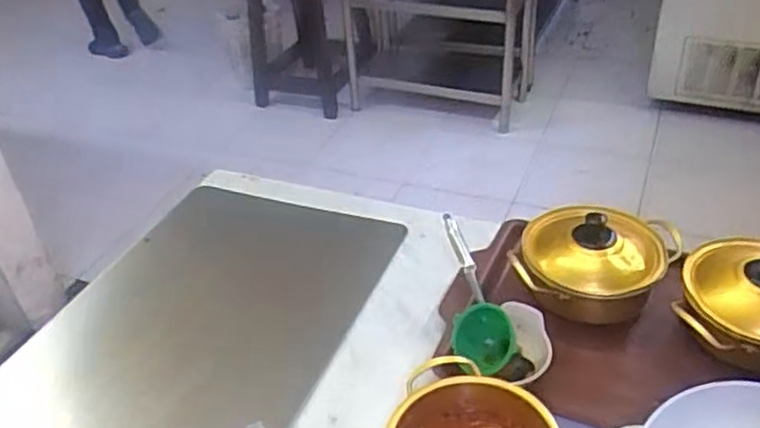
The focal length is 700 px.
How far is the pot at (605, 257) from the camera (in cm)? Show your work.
Endpoints: (507, 254), (682, 254)
Real span ≈ 22.4 cm
Apparent span = 682 - 507 = 175 px
Depth = focal length × real span / apparent span = 700 × 22.4 / 175 = 89.6 cm
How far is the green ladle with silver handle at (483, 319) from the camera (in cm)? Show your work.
Endpoints: (442, 216), (518, 352)
Real span ≈ 19.2 cm
Apparent span = √((518 - 442)² + (352 - 216)²) = 156 px
Depth = focal length × real span / apparent span = 700 × 19.2 / 156 = 86.2 cm
